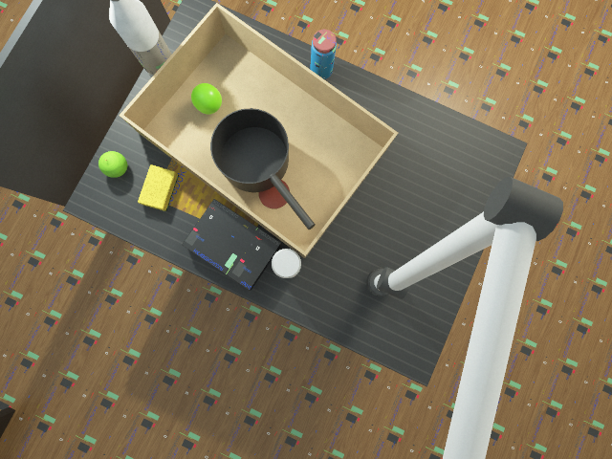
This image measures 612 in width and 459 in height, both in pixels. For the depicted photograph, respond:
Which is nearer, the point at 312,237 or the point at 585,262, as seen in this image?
the point at 312,237

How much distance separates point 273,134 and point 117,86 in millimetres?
623

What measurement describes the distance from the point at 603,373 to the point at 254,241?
5.466ft

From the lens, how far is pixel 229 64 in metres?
1.137

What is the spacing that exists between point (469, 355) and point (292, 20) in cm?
182.2

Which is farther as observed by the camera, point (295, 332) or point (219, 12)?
point (295, 332)

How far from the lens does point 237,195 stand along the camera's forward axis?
1.087m

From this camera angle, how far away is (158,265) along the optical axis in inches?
66.36

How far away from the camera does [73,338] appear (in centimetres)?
164.0

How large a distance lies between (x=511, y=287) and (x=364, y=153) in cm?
73.3

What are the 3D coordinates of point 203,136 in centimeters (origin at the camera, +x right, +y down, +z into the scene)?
(-29.6, -26.8, 110.7)

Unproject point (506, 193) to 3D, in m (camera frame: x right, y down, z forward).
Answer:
(0.229, -0.041, 0.440)

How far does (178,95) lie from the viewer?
112.2 centimetres

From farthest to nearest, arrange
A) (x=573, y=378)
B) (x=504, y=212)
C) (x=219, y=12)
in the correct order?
(x=573, y=378) > (x=219, y=12) > (x=504, y=212)

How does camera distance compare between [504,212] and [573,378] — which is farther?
[573,378]

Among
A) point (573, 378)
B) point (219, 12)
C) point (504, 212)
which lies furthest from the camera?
point (573, 378)

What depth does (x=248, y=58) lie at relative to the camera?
1140mm

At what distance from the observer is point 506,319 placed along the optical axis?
0.437 metres

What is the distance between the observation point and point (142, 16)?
35.25 inches

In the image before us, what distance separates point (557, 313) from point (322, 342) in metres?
1.038

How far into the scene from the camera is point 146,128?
1.107 metres

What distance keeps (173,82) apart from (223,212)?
0.402 metres

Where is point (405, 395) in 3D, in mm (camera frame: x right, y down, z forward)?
(425, 705, 1635)
